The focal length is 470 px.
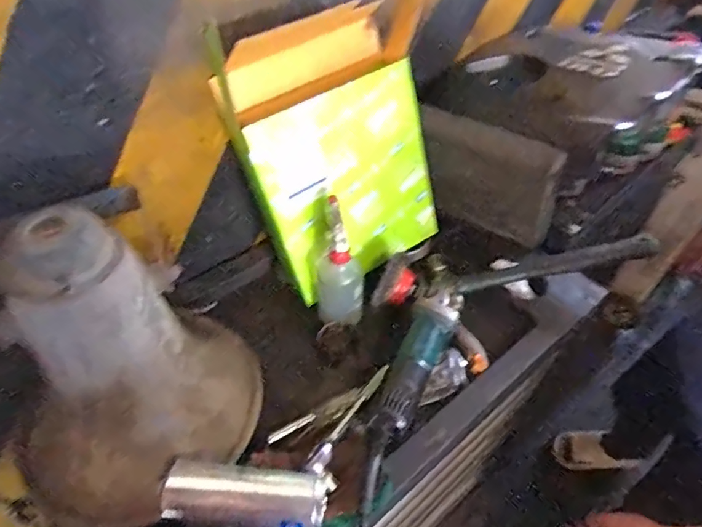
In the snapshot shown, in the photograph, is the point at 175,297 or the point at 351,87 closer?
the point at 351,87

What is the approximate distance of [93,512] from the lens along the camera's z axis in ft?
1.708

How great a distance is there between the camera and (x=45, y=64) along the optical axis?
482 millimetres

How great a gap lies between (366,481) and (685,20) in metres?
1.498

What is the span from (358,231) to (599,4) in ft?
3.432

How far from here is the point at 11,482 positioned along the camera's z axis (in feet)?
2.556

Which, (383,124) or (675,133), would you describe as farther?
(675,133)

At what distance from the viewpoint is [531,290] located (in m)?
0.801

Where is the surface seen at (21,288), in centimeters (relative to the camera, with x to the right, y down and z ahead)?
(-29.2, 2.2, 41.2)

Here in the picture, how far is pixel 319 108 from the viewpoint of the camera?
0.621 metres

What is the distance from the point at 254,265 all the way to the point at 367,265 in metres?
0.203

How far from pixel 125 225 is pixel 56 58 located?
23.4 centimetres

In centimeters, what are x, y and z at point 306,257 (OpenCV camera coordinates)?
(-6.8, -0.9, 72.0)

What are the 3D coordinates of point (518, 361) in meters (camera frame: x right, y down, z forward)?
(0.238, 0.139, 0.680)

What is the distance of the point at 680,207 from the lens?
1.480 metres

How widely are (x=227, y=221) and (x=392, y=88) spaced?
0.336 m

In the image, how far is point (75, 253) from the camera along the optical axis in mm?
410

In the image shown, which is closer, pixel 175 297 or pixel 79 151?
pixel 79 151

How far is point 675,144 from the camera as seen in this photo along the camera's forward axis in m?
1.077

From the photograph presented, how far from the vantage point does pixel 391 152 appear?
72.4cm

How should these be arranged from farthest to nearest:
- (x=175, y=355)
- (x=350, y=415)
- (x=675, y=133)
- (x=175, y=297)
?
1. (x=675, y=133)
2. (x=175, y=297)
3. (x=350, y=415)
4. (x=175, y=355)

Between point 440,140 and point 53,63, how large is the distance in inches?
20.71

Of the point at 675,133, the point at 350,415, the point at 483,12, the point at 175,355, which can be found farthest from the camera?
the point at 675,133
